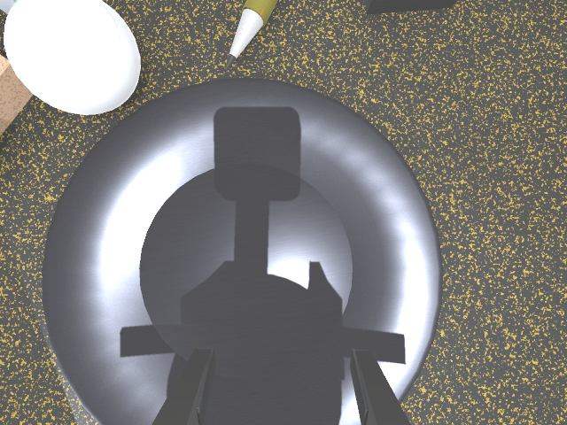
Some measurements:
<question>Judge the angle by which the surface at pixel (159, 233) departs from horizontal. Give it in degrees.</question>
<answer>0</answer>
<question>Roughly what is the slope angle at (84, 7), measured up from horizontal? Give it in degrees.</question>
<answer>38</answer>
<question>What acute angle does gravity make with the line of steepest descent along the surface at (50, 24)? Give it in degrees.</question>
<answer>80</answer>
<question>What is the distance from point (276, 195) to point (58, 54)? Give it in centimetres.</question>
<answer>13.7</answer>
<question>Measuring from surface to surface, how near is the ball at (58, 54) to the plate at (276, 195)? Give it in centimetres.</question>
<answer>0.8</answer>
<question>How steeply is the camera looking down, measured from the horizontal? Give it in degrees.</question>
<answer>85</answer>
